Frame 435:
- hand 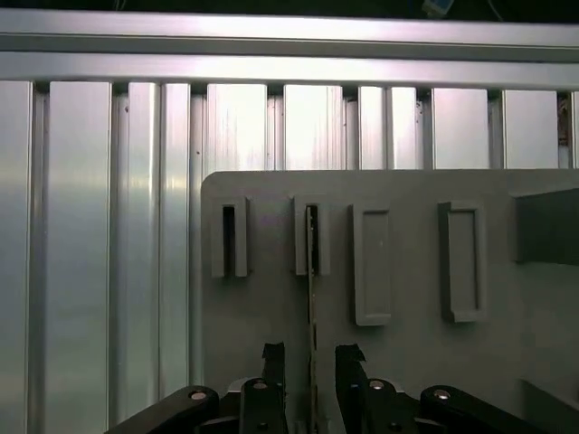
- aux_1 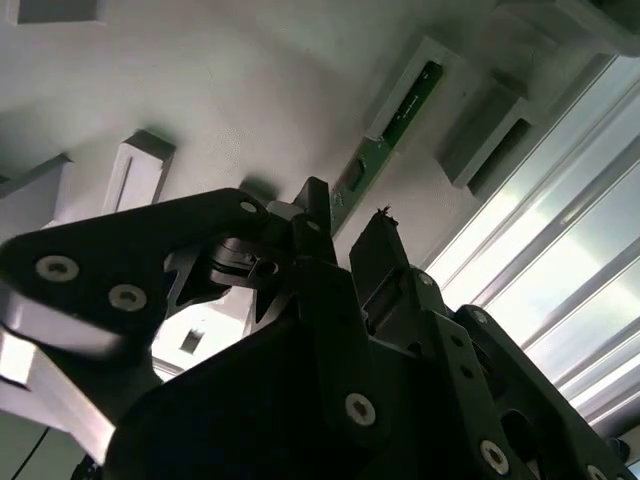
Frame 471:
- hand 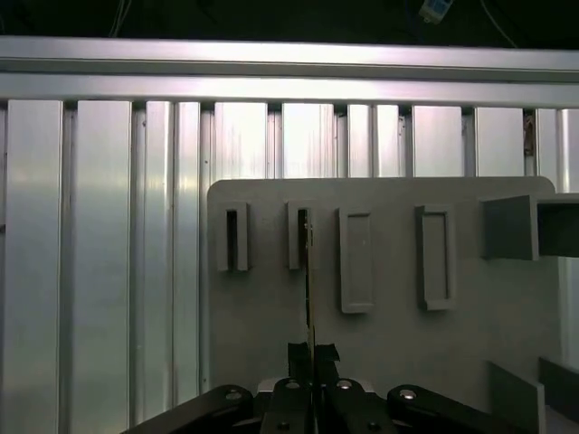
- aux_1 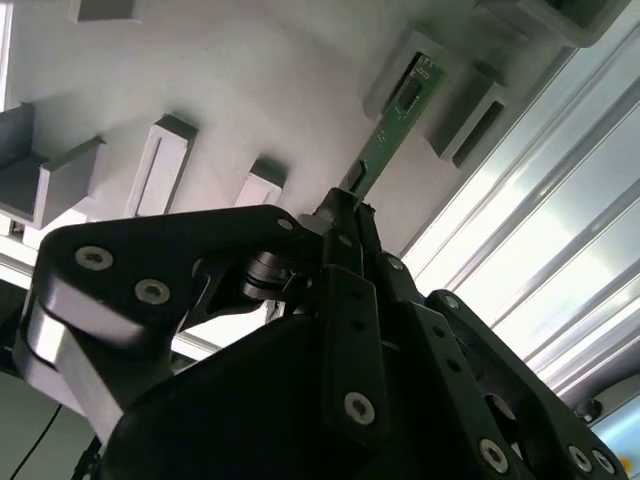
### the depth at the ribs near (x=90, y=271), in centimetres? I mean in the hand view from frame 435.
17.9 centimeters

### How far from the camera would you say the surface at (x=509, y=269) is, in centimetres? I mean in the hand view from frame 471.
21.1 centimeters

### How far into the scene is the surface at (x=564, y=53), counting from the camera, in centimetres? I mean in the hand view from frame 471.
22.3 centimeters

